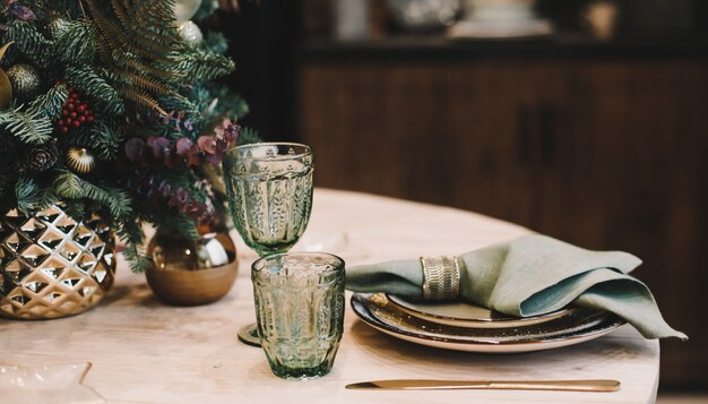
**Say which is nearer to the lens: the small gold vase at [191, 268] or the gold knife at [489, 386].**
the gold knife

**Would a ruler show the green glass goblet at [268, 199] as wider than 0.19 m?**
no

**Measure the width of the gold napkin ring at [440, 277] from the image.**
0.04 m

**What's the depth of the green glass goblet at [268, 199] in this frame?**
1.38 m

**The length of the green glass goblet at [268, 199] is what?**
0.19 m

